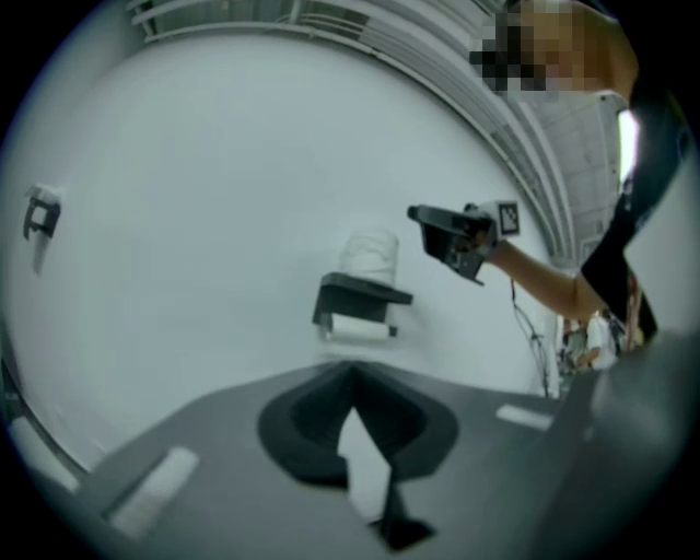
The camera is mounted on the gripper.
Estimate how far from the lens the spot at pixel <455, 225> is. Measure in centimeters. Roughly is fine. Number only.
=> 22
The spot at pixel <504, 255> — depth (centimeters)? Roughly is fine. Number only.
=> 22
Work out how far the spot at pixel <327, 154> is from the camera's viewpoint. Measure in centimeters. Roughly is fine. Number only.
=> 38
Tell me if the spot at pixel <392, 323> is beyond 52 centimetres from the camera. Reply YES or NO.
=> NO
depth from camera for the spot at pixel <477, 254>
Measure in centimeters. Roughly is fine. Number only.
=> 24
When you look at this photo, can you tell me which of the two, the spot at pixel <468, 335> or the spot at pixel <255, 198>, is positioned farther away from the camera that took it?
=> spot at pixel <468, 335>
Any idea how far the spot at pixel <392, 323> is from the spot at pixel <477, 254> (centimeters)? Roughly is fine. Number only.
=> 25
